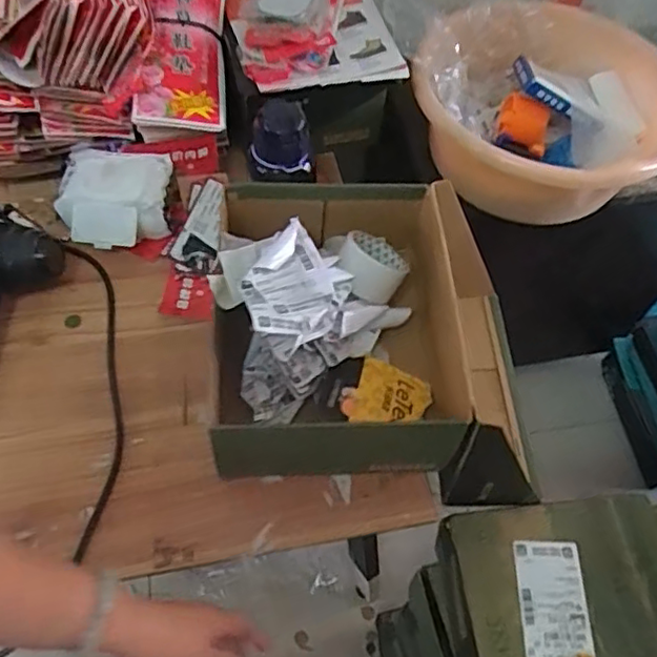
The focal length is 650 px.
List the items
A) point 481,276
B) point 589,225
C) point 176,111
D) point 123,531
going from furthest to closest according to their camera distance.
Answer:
point 589,225 → point 481,276 → point 176,111 → point 123,531

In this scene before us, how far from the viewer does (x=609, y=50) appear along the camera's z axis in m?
1.14

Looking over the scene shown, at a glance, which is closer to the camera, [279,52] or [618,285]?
[279,52]

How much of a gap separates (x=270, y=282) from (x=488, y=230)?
49.5 centimetres

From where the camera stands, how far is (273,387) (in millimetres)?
740

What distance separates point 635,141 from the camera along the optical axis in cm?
104.3

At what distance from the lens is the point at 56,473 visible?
710 millimetres

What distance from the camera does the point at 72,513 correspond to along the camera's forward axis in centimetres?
68.9

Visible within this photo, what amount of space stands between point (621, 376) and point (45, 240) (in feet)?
4.33

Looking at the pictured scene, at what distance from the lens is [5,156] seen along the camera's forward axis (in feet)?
3.02

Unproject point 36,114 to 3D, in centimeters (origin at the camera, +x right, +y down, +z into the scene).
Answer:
(-39.4, -28.9, 87.6)

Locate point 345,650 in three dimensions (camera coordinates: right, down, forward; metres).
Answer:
(0.033, 0.629, 1.291)

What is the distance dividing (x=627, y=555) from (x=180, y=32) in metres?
0.89

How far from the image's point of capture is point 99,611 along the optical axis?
46.5cm

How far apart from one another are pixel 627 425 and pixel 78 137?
134.2 centimetres

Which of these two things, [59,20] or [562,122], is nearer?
[59,20]

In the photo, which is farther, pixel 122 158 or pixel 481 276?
pixel 481 276

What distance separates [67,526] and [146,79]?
566 millimetres

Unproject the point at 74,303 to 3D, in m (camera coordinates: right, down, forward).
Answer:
(-0.323, -0.032, 0.828)

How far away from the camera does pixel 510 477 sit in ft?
2.67

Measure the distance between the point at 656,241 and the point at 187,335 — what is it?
2.929ft

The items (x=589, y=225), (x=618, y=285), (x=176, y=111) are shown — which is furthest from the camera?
(x=618, y=285)

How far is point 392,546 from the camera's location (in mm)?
1349
